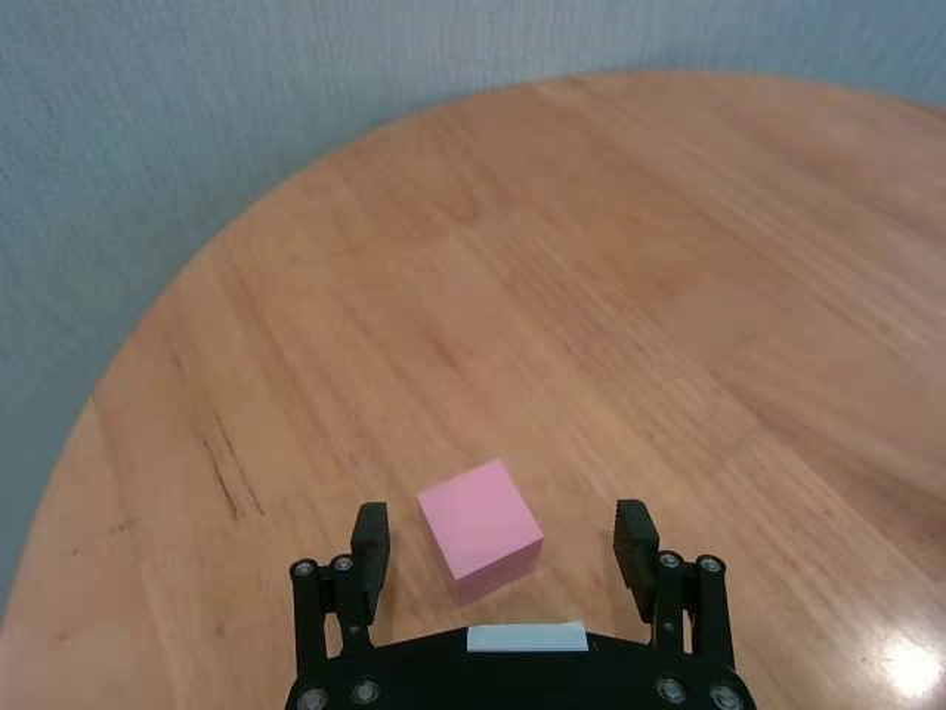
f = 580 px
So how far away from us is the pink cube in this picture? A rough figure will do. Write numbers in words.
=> seventeen centimetres
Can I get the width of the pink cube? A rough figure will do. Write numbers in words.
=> three centimetres
